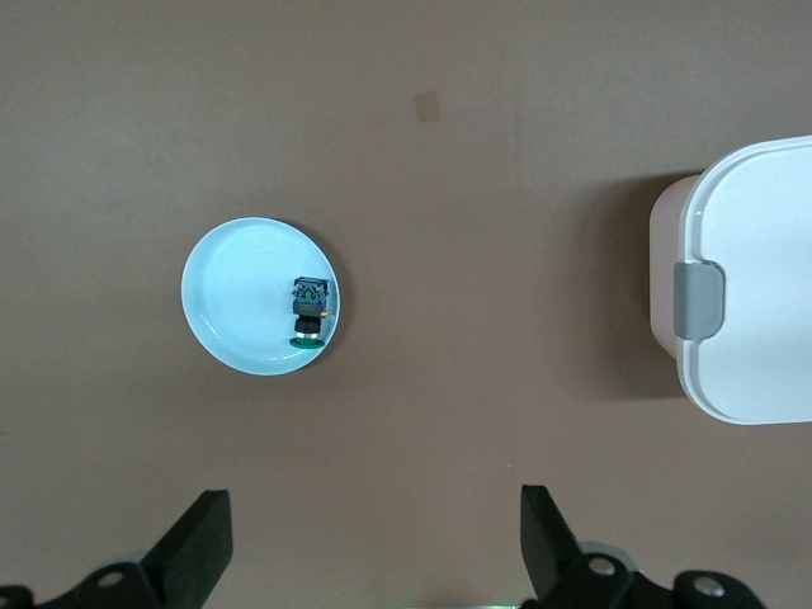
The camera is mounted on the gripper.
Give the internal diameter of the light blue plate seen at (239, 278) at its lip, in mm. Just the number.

174

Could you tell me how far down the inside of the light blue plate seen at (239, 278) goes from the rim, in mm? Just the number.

15

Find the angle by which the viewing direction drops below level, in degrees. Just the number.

77

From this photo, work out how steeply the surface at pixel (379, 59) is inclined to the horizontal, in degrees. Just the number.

0

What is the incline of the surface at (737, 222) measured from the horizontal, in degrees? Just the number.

1

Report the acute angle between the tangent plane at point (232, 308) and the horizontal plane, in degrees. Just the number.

0

